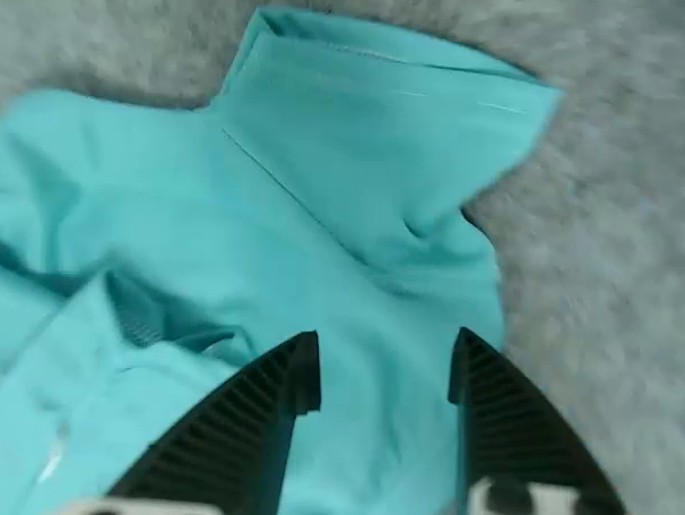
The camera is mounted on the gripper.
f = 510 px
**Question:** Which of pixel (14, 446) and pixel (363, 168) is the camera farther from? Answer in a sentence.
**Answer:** Of pixel (14, 446) and pixel (363, 168), the one farther from the camera is pixel (14, 446).

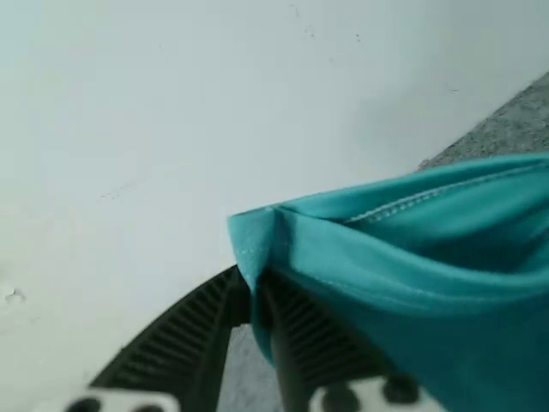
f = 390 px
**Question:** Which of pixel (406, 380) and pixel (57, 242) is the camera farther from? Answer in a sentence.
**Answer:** Of pixel (406, 380) and pixel (57, 242), the one farther from the camera is pixel (57, 242).

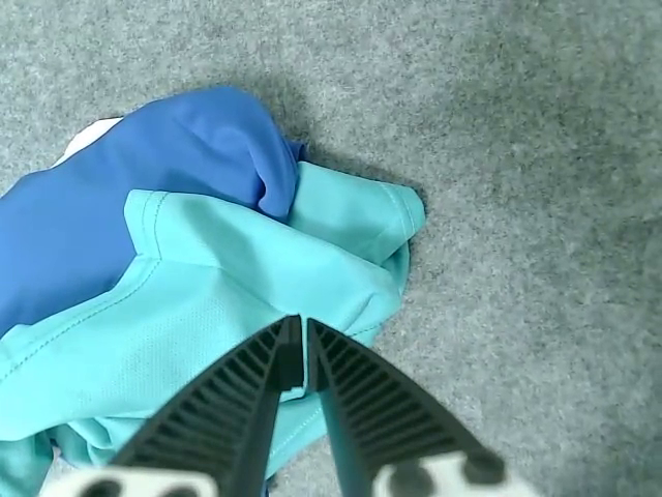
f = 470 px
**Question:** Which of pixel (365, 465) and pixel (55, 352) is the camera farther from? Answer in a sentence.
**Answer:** Of pixel (365, 465) and pixel (55, 352), the one farther from the camera is pixel (55, 352).

